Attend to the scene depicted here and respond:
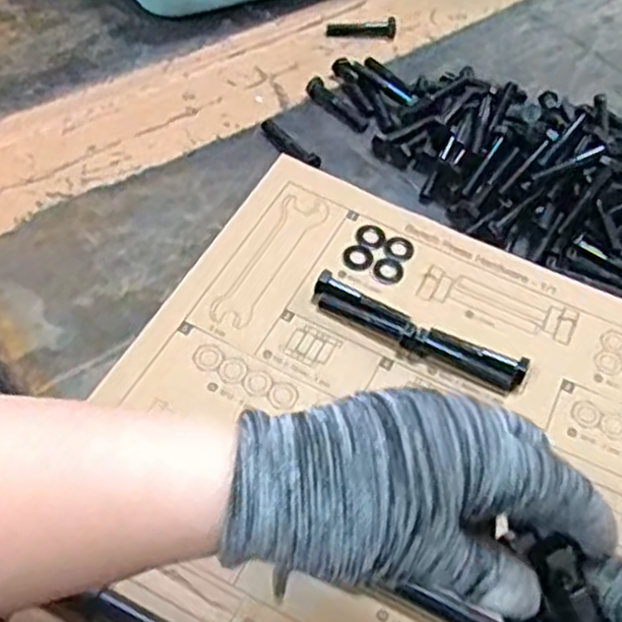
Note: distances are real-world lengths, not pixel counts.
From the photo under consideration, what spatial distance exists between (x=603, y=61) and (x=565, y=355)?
353mm

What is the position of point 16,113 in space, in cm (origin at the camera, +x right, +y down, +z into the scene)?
(-22.6, -15.2, 59.5)

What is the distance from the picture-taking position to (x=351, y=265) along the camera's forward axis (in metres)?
0.49

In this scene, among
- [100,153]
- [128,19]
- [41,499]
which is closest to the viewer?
[41,499]

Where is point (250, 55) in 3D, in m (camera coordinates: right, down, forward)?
(-0.051, -0.217, 0.654)

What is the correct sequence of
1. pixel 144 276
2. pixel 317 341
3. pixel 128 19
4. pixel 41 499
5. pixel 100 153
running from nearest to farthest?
pixel 41 499, pixel 317 341, pixel 144 276, pixel 100 153, pixel 128 19

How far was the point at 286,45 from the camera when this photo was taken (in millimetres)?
665

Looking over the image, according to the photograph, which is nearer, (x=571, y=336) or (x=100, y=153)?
(x=571, y=336)

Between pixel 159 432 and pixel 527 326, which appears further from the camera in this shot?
pixel 527 326

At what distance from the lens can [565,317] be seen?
1.589ft

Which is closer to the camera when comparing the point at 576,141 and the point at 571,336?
the point at 571,336

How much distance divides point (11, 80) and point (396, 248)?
1.133 feet

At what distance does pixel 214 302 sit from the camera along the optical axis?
0.47m

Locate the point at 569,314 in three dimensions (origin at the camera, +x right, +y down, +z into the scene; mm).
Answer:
(163, 2, 485)

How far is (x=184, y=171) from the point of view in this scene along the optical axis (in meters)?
0.57

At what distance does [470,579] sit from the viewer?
25.8 cm

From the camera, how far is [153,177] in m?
0.56

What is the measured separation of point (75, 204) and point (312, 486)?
0.36m

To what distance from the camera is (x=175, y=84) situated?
0.62m

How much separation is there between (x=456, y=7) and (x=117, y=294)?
1.436ft

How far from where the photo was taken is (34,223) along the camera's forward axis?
0.53m

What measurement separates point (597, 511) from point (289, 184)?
12.77 inches

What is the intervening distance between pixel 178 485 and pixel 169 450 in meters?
0.01
